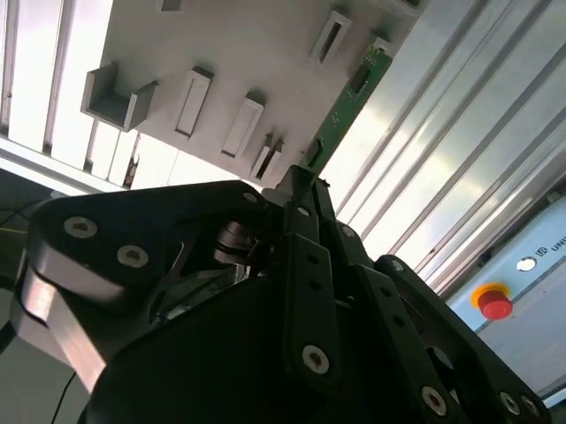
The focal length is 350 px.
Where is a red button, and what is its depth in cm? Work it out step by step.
Location: (493, 304)
Opposite edges: (495, 291), (495, 319)
Size in the image = 319 − 291 = 28 px
Actual size ≈ 2.9 cm
Distance from the camera = focal length × actual size / size in the image = 350 × 2.9 / 28 = 36.2 cm
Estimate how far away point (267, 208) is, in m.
0.124
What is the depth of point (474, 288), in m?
0.357
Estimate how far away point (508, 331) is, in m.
0.389
